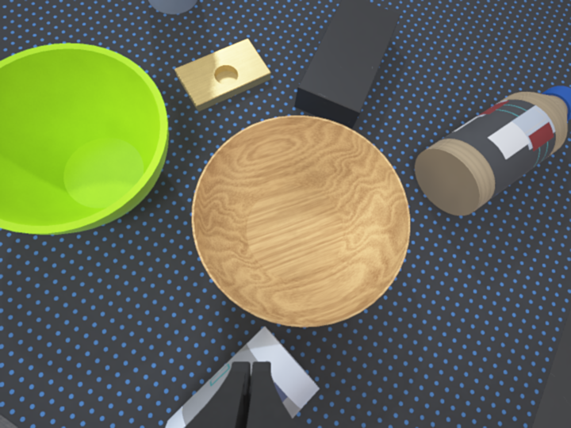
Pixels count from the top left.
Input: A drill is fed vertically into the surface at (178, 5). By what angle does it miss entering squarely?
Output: 90 degrees
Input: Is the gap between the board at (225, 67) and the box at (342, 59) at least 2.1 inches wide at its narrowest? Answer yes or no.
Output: no
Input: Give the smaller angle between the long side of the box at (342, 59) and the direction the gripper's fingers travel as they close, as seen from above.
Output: 67 degrees
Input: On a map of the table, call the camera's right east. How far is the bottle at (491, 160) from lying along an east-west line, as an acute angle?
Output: 34 degrees
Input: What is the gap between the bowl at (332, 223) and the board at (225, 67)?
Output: 2.8 inches
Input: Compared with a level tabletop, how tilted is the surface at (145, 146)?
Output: 56 degrees
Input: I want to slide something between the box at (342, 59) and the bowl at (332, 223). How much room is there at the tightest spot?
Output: 1.6 inches
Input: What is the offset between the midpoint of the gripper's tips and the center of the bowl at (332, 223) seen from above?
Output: 3.5 inches
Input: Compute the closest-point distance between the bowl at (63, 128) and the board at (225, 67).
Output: 1.7 inches
